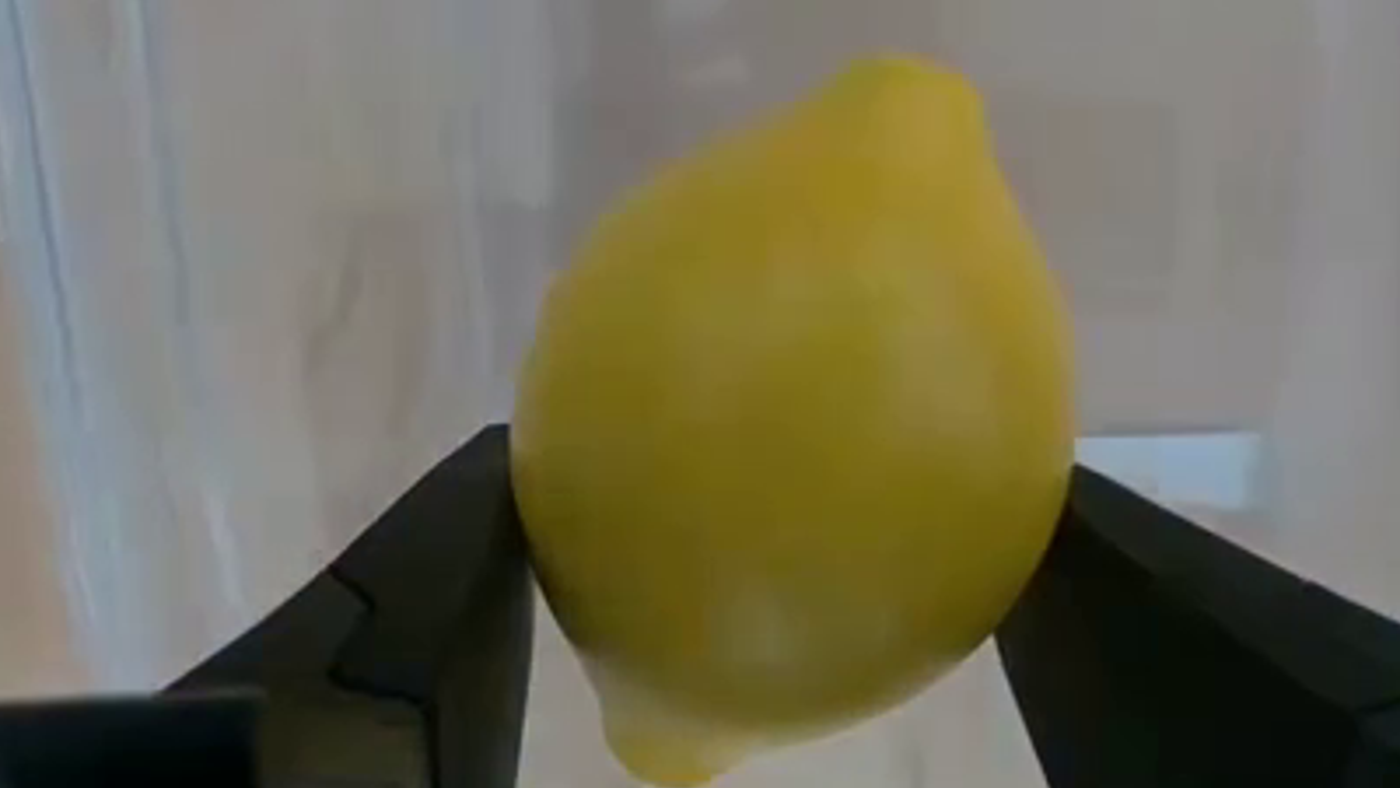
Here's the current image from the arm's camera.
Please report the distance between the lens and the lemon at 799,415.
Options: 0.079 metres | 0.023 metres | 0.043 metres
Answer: 0.079 metres
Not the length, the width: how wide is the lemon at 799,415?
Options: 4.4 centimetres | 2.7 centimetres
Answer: 4.4 centimetres
